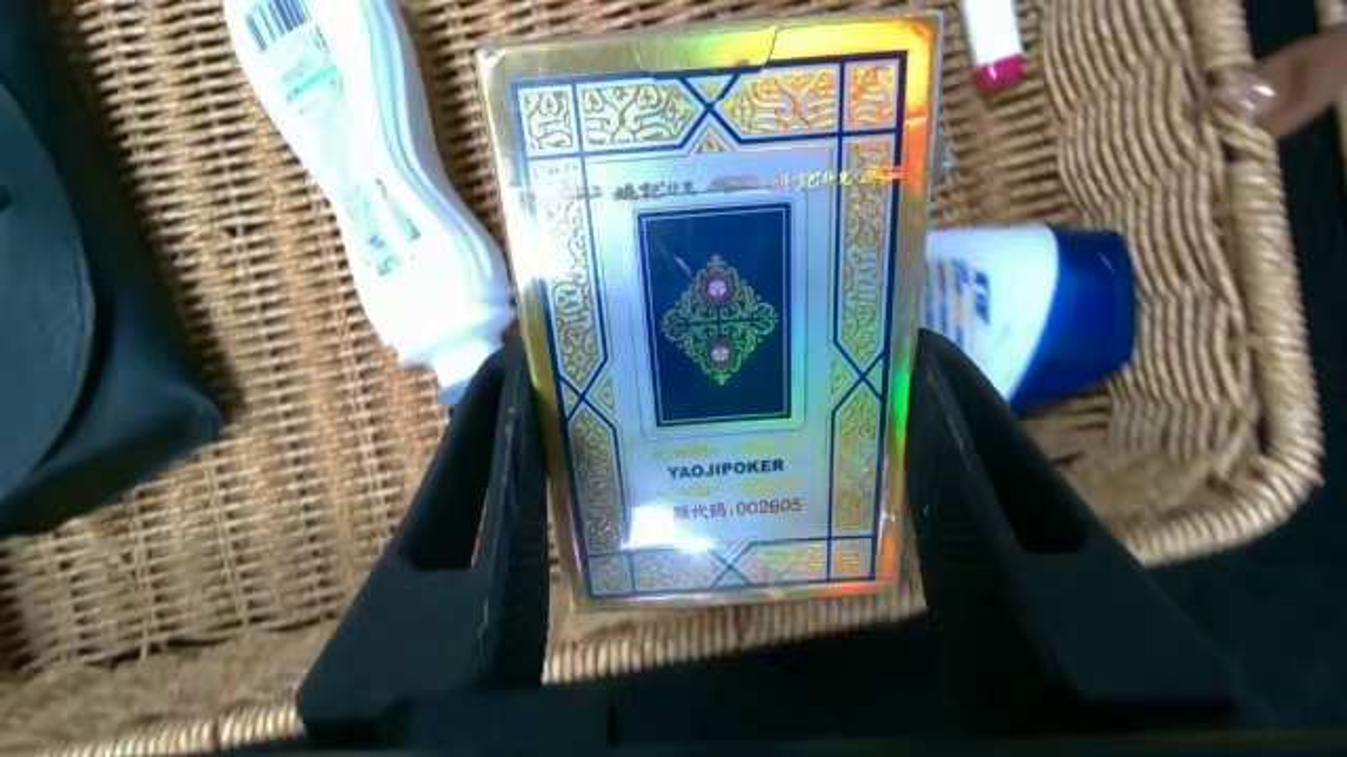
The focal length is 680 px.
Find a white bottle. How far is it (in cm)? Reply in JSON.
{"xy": [1026, 287], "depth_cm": 18.1}
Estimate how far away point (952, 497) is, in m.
0.10
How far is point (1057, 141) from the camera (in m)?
0.21
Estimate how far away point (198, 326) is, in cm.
22.8
